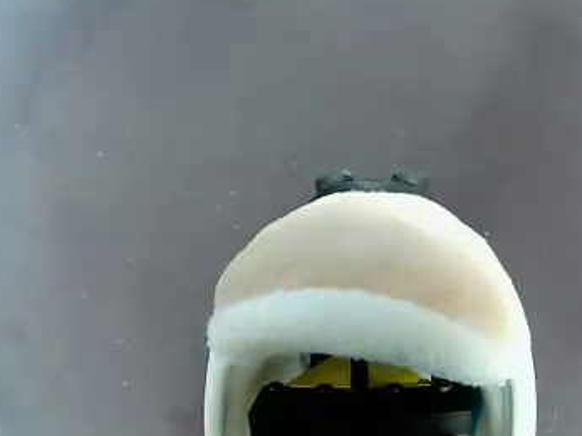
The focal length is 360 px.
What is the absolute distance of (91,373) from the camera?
0.613 feet

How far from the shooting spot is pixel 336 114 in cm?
16.7

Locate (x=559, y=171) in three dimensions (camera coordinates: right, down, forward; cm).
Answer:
(12.9, -2.3, 13.6)

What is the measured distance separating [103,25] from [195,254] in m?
0.207

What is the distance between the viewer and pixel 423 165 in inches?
6.05

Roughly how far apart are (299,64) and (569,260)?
0.170 meters

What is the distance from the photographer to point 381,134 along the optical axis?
160 millimetres

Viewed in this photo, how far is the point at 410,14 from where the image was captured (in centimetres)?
16.6

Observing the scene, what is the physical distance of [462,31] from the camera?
157 millimetres

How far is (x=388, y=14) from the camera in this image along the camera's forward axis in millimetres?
169

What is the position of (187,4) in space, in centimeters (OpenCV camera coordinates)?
(-7.8, -14.4, 20.6)

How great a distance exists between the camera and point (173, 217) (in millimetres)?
182

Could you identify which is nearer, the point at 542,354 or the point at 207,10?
the point at 542,354

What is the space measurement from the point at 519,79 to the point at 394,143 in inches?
3.09

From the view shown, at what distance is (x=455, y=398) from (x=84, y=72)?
0.293 meters

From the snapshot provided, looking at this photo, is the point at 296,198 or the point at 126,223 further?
the point at 126,223

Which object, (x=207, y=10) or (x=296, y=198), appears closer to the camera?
(x=296, y=198)
